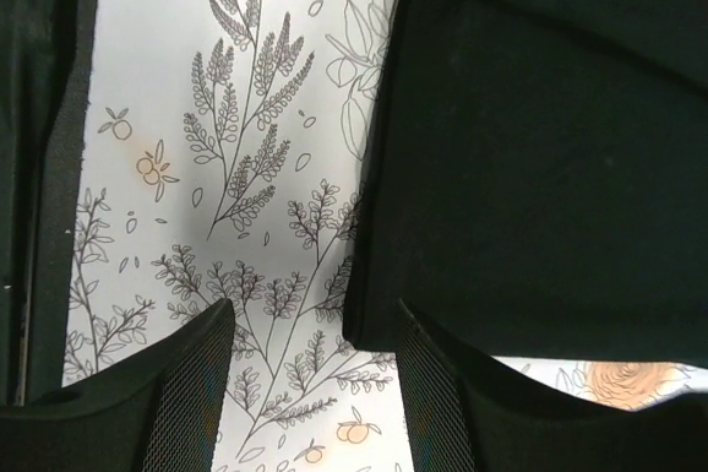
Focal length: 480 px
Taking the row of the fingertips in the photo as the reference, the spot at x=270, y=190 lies above it.
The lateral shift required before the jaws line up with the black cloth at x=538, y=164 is 8.3 centimetres to the right.
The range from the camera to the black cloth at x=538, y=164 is 17.6 centimetres.
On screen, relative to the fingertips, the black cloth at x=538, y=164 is higher.
